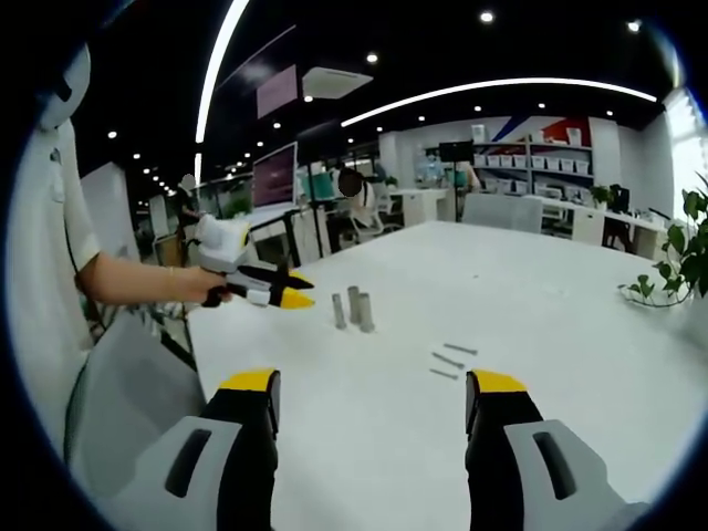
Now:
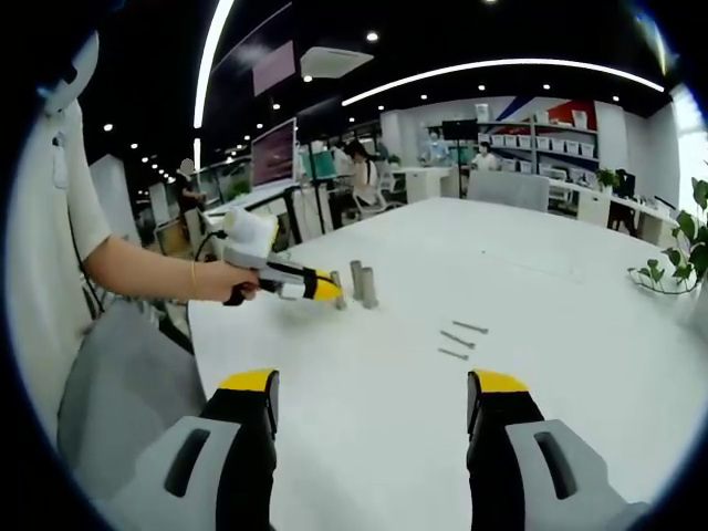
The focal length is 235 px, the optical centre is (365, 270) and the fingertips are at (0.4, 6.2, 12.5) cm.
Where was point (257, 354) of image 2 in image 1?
[259, 363]
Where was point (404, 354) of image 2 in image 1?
[398, 374]
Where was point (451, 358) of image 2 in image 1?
[442, 378]
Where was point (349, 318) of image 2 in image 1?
[346, 339]
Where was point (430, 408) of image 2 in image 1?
[423, 424]
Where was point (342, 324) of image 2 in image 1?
[340, 345]
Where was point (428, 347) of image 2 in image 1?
[421, 369]
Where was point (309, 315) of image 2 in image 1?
[308, 335]
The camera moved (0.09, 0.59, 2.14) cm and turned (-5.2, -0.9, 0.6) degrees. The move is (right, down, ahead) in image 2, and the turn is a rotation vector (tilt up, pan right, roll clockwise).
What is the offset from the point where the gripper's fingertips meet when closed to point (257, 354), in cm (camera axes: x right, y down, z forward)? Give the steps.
In image 1: (259, 363)
Lens distortion: too large to triangulate
Estimated depth ≈ 29.4 cm
Right of the camera ≈ -15.4 cm
Down from the camera ≈ 12.0 cm
From the fingertips = (right, down, depth) - fingertips = (-15.4, 12.0, 29.4) - (0.4, 6.2, 12.5) = (-15.8, 5.8, 16.9) cm
Would the fingertips close on that exact spot? no
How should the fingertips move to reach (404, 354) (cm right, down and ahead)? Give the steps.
In image 1: (398, 374)
Lens distortion: small
Without the rotation = (398, 374) rotated by (5.2, 0.9, -0.6) degrees = (402, 349)
Shift in y = 349 - 354 = -5 px, too small to triangulate
Estimated depth ≈ 27.2 cm
Right of the camera ≈ 4.7 cm
Down from the camera ≈ 10.3 cm
From the fingertips = (right, down, depth) - fingertips = (4.7, 10.3, 27.2) - (0.4, 6.2, 12.5) = (4.3, 4.1, 14.7) cm
Would the fingertips close on that exact spot? no
